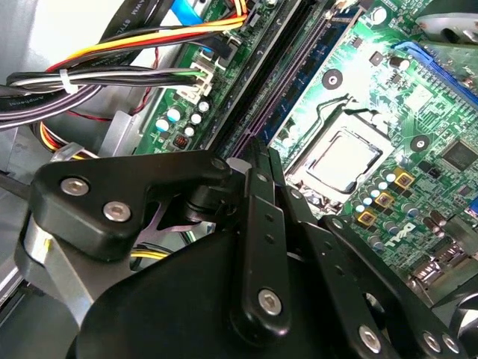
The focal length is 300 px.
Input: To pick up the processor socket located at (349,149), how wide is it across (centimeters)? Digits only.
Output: 5.5
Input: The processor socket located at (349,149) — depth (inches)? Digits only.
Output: 7.4
